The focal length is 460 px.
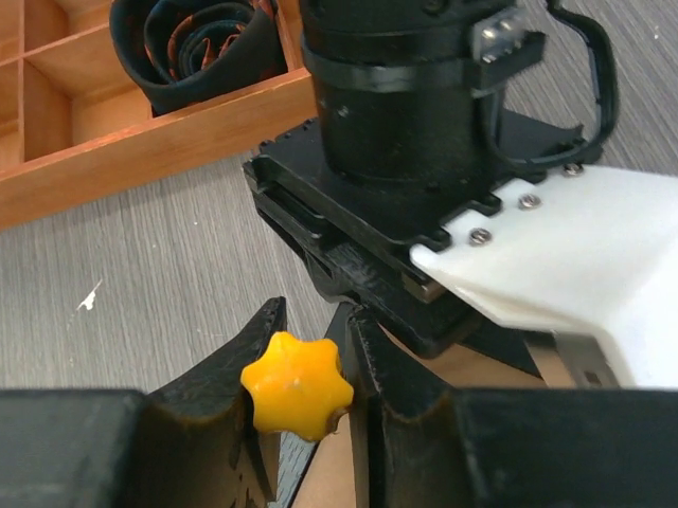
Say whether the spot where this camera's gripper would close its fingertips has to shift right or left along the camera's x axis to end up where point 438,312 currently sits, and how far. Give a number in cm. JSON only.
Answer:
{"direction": "right", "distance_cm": 3.6}

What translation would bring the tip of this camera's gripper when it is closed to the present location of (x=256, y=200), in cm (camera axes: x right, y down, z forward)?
(-2.5, -4.1, 3.4)

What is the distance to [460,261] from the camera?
11.4 cm

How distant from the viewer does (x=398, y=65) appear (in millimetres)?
113

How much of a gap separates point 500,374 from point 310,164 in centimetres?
14.8

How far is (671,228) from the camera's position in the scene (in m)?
0.094

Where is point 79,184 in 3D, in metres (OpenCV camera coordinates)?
(-0.165, -0.044, 0.286)

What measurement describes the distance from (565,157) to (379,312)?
69 mm

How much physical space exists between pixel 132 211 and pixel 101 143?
0.174 ft

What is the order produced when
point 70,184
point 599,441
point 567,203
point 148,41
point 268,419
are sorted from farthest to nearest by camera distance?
point 70,184, point 148,41, point 567,203, point 268,419, point 599,441

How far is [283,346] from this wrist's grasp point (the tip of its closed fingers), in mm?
57

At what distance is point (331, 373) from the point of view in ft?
0.296

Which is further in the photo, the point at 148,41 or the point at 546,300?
the point at 148,41

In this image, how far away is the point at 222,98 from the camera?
0.830ft

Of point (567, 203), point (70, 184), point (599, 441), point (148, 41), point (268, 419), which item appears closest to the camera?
point (599, 441)

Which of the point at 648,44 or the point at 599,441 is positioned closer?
the point at 599,441

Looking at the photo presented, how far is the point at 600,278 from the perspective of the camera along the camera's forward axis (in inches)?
3.61

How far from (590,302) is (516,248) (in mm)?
25

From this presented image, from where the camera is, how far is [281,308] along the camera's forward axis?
0.463ft

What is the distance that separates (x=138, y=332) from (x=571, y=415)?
27.8 cm

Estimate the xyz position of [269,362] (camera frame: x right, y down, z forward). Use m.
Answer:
(-0.014, 0.021, 0.089)

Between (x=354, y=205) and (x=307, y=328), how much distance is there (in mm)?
133

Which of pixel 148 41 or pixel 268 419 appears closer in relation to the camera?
pixel 268 419

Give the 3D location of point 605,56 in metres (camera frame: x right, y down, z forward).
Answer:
(0.078, -0.058, 0.135)

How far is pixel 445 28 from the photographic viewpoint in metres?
0.108

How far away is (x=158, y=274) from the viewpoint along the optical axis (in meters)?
0.281

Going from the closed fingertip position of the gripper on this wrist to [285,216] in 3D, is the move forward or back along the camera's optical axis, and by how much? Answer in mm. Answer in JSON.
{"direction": "forward", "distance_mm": 21}
